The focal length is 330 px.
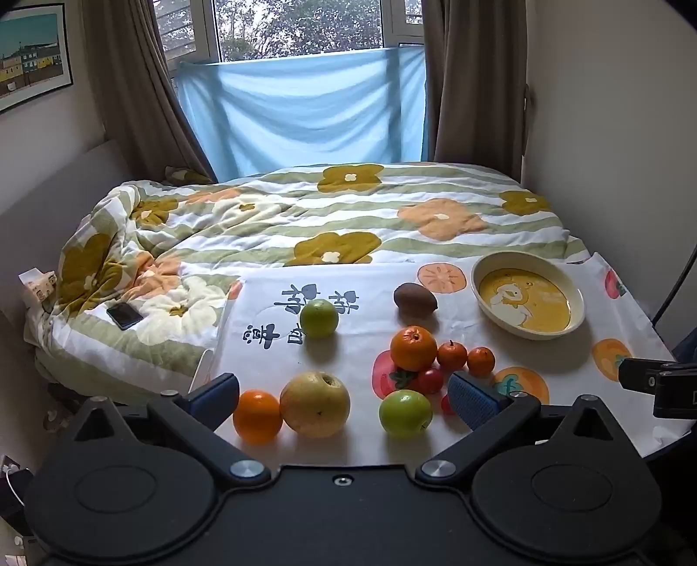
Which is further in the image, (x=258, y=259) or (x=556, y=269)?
(x=258, y=259)

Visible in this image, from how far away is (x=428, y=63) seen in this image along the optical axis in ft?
3.96

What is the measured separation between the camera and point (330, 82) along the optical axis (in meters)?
1.38

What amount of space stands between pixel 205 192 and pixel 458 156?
4.068 feet

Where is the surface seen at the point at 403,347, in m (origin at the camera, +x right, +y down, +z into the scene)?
(0.070, 0.053, 0.376)

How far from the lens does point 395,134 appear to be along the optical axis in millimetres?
1569

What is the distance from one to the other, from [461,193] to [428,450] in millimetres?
1075

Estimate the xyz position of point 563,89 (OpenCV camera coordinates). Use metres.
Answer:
(0.916, -0.885, 0.893)

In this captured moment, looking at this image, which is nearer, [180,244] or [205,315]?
[205,315]

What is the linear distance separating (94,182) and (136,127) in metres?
0.42

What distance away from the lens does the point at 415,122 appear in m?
1.52

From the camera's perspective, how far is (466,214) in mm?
1037

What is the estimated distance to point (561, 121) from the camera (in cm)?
98.2

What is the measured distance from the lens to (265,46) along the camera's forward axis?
4.053 feet

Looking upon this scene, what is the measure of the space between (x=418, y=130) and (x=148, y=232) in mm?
1413

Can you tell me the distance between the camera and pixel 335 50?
4.193 feet

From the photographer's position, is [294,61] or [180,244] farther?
[294,61]

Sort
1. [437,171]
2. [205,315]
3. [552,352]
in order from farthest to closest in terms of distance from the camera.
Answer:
1. [437,171]
2. [205,315]
3. [552,352]

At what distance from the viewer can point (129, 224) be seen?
0.99 m

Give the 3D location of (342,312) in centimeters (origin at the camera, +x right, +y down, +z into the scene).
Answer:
(-0.1, 1.6, 48.1)

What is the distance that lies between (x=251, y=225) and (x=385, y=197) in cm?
49.9

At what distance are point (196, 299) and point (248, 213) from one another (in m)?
0.45

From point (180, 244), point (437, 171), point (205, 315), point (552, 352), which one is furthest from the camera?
point (437, 171)
